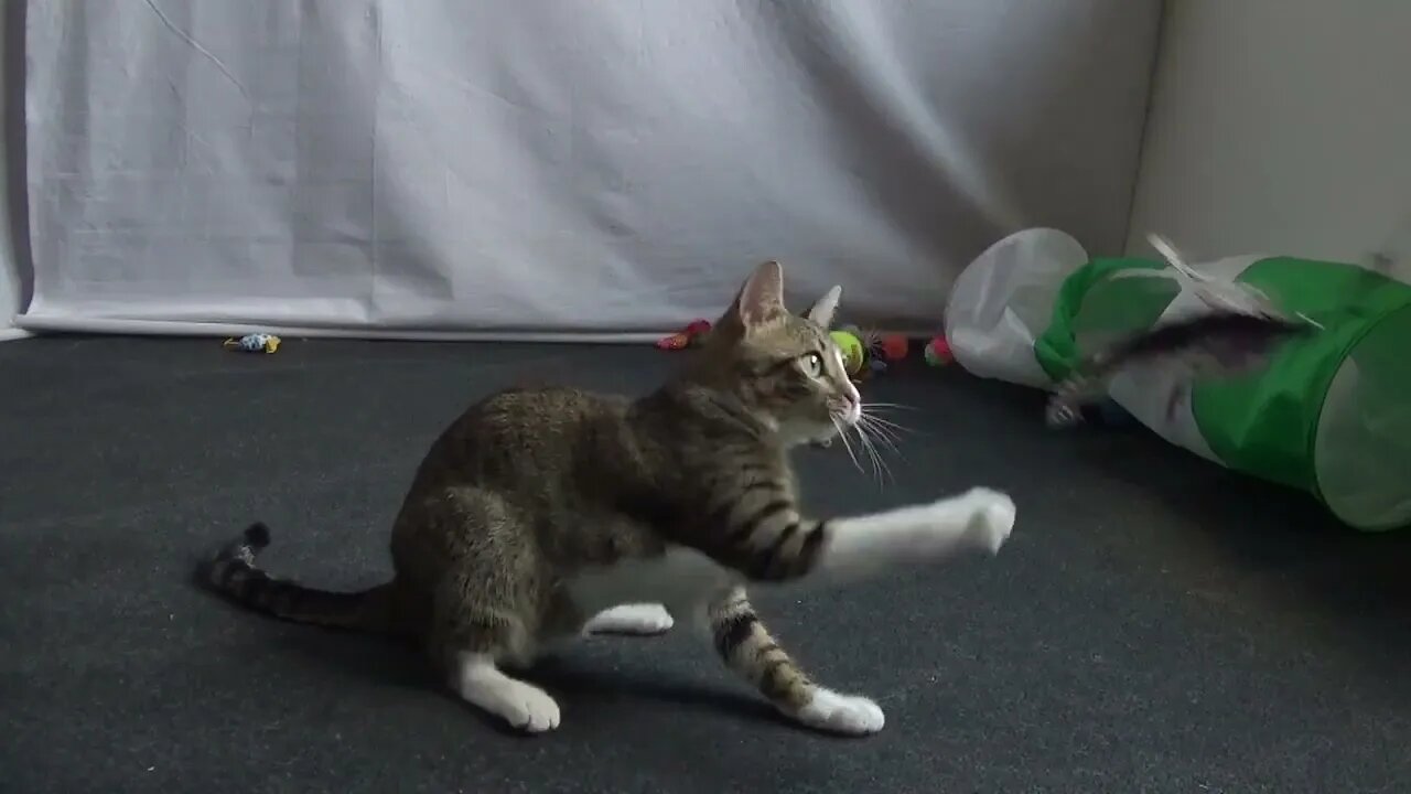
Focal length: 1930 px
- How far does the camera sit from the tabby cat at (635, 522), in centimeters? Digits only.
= 118.3
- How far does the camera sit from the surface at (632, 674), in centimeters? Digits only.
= 125.4
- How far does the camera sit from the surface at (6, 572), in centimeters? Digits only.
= 136.8
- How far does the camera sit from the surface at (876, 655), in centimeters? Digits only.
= 128.5
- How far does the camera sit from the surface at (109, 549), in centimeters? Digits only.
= 141.4
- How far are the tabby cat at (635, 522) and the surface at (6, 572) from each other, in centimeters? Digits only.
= 49.2
